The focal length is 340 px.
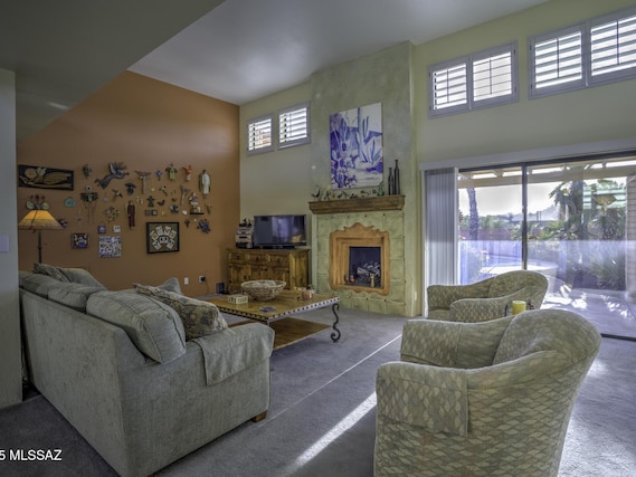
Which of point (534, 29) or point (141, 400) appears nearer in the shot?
point (141, 400)

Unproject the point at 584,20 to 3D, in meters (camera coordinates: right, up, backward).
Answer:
(2.98, 2.44, -3.80)

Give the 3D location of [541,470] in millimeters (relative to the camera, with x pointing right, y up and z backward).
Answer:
(823, -856, -1249)

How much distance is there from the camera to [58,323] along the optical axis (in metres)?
2.09

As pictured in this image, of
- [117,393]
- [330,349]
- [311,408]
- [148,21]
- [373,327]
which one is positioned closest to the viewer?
[117,393]

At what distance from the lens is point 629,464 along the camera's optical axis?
1.79m

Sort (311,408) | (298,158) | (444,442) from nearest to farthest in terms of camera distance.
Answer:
(444,442), (311,408), (298,158)

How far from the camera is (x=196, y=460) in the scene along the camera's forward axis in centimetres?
186

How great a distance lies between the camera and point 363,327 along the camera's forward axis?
14.4ft

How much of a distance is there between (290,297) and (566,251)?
11.0 feet

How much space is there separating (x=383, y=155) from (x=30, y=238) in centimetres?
505

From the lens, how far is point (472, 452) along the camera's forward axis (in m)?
1.23

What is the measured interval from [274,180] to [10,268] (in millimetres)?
4738

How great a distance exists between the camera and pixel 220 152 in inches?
277

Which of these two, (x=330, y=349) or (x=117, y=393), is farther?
(x=330, y=349)

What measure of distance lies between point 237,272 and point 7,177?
435cm

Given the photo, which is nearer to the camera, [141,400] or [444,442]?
[444,442]

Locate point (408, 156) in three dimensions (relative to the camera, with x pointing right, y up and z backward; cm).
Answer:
(132, 118, -495)

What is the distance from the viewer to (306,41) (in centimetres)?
485

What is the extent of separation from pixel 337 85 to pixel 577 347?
5.38 metres

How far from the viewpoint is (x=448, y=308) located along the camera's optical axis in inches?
124

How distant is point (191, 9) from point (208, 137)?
5259 millimetres

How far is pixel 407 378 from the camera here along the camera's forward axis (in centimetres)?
134
